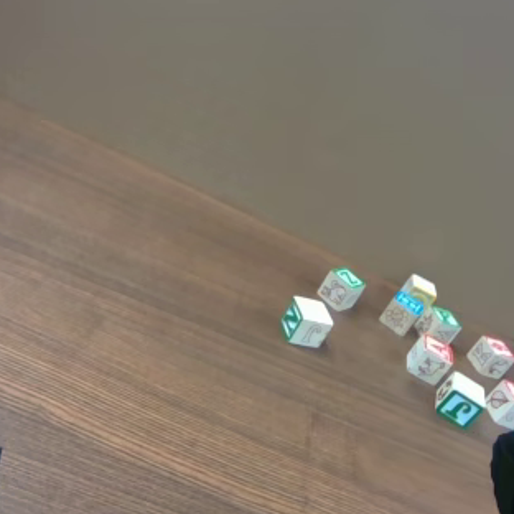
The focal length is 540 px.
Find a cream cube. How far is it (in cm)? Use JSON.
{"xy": [491, 358], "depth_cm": 54.8}
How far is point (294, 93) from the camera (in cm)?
57.0
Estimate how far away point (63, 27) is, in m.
0.57
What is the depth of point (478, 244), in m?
0.62
